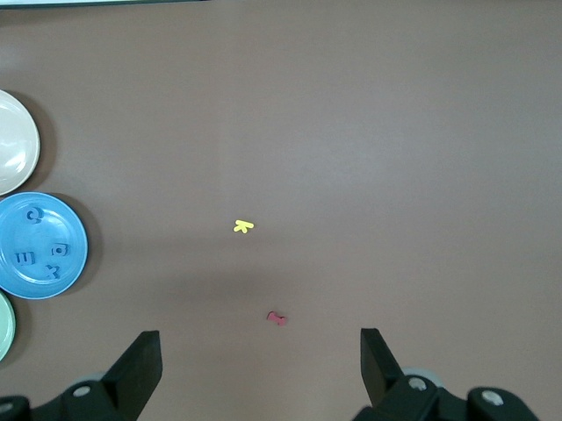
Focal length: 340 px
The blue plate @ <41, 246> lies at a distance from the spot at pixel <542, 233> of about 93.7 cm.
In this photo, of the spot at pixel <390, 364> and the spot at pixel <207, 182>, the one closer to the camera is the spot at pixel <390, 364>.
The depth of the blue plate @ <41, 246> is 63.8 cm.
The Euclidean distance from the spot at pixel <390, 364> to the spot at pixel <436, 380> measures 64.7 cm.
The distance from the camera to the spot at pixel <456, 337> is 63.8 cm.
